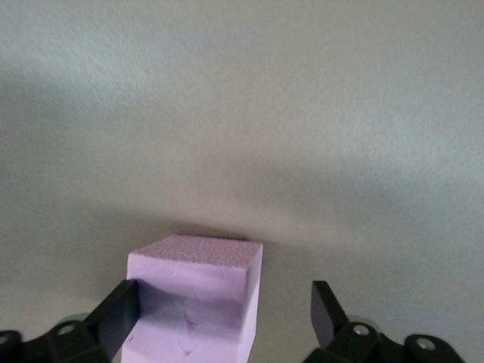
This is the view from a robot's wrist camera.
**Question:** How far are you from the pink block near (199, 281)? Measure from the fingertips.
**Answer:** ~2.9 cm.

